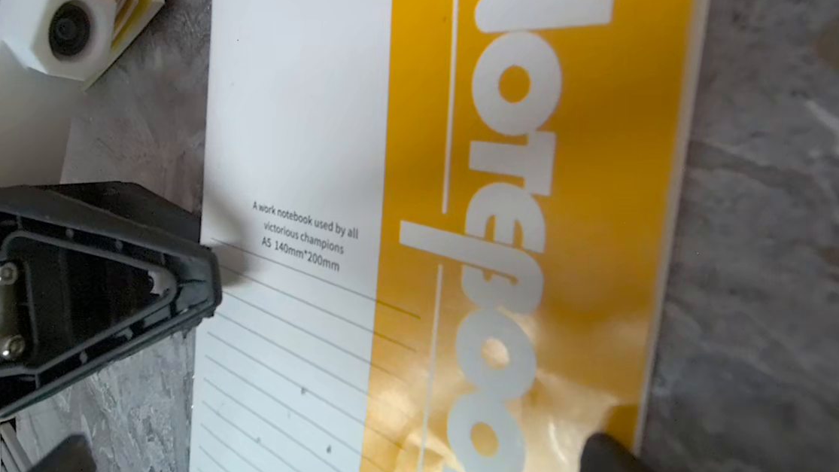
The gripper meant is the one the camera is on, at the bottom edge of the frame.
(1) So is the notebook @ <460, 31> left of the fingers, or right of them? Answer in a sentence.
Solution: In the photo, the notebook @ <460, 31> is found to the right of the gripper.
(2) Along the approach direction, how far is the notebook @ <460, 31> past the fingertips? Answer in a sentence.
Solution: To be level with the notebook @ <460, 31>, the gripper must still advance 2.4 in.
